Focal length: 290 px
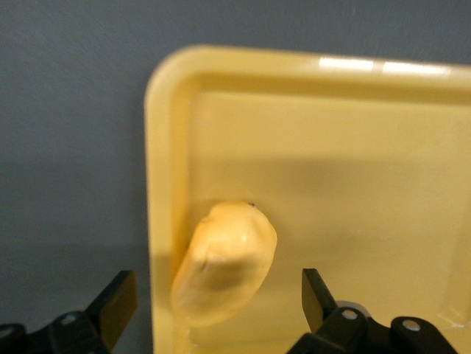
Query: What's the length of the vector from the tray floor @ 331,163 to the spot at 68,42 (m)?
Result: About 0.200 metres
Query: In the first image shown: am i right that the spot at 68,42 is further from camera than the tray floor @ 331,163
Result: No
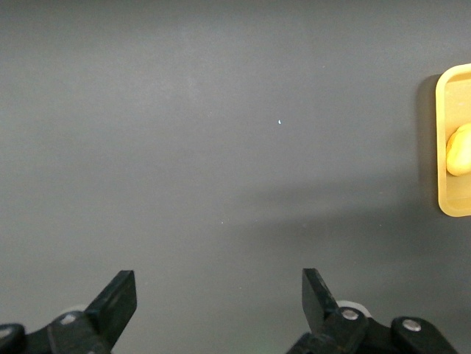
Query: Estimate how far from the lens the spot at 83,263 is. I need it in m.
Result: About 0.578 metres
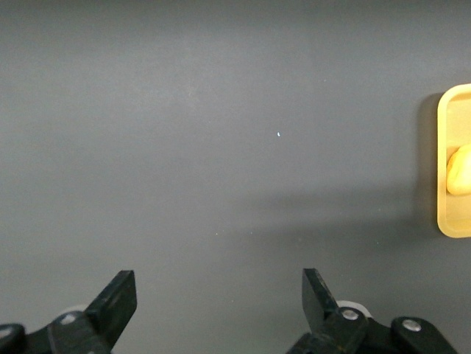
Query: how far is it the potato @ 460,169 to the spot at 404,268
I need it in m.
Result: About 0.205 metres
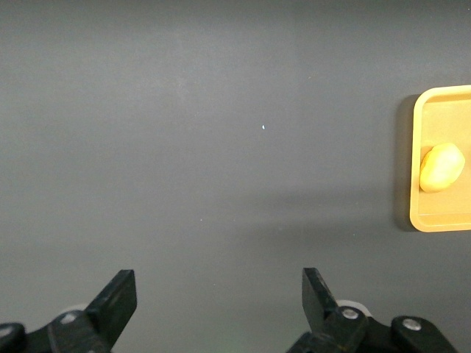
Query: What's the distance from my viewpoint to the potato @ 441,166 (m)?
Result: About 0.495 metres
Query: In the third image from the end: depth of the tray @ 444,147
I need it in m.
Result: About 0.490 metres
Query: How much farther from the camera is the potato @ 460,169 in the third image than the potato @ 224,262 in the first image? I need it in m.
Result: 0.290 metres
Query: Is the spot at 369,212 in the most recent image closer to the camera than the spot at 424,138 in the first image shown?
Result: No
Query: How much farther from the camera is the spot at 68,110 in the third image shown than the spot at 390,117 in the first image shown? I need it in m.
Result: 0.296 metres
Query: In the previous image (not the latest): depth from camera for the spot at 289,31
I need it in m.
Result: About 0.480 metres
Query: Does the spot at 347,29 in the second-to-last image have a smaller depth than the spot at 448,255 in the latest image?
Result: Yes
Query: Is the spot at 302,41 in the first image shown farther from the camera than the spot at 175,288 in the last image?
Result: No
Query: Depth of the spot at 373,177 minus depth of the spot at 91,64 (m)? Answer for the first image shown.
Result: About 0.044 metres
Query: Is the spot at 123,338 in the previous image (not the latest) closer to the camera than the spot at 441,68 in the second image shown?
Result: No
